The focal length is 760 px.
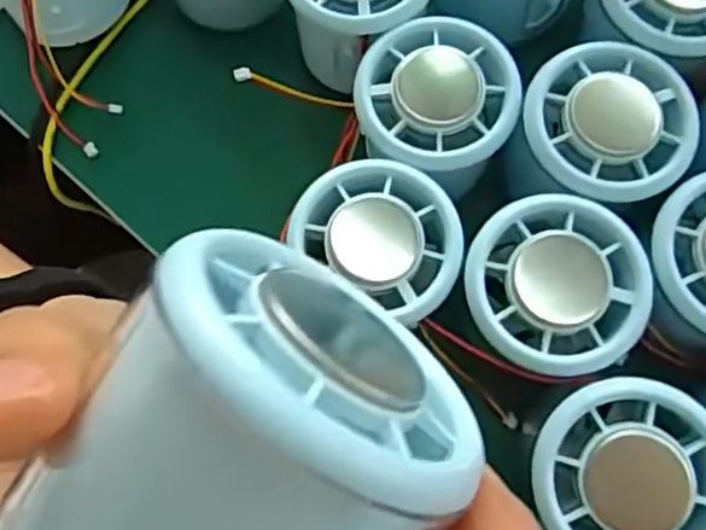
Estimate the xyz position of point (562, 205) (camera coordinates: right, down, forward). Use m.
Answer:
(0.068, -0.019, 0.246)

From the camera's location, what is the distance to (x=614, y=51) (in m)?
0.26

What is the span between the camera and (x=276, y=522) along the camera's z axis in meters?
0.10

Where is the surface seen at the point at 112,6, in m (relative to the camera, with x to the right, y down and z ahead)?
(-0.100, -0.107, 0.312)

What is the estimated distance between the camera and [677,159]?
250mm

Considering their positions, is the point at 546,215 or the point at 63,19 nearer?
the point at 546,215

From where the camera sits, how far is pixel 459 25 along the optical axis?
0.27 meters

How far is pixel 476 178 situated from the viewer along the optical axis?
292 millimetres

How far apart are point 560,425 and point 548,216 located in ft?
0.21

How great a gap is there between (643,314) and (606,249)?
0.02 metres

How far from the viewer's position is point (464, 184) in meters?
0.29

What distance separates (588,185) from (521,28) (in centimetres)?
9.3

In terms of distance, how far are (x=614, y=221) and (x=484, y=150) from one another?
1.90 inches

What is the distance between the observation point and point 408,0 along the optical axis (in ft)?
0.87

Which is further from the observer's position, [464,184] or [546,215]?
[464,184]

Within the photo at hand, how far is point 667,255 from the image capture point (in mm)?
243

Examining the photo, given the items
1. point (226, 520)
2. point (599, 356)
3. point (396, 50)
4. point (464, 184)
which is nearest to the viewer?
point (226, 520)

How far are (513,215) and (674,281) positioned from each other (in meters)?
0.05

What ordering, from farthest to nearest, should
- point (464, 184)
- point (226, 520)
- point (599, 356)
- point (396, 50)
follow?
point (464, 184) → point (396, 50) → point (599, 356) → point (226, 520)

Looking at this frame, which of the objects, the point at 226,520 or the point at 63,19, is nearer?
the point at 226,520

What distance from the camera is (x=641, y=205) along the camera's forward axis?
9.82 inches

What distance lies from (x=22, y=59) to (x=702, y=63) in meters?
0.28

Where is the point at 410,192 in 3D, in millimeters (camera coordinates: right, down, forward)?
(19, -24, 255)
